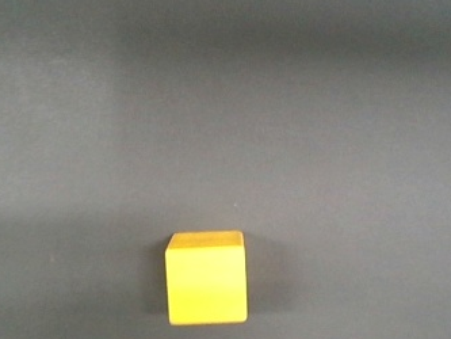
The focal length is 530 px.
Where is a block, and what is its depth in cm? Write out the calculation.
Location: (206, 280)
Edge pixels: (164, 279), (247, 276)
Apparent size = √((247 − 164)² + (279 − 276)²) = 83 px
Physical size ≈ 5.2 cm
Depth = focal length × physical size ÷ apparent size = 530 × 5.2 ÷ 83 = 33.2 cm
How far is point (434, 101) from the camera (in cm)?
36.8
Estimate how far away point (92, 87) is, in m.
0.36
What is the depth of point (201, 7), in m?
0.36
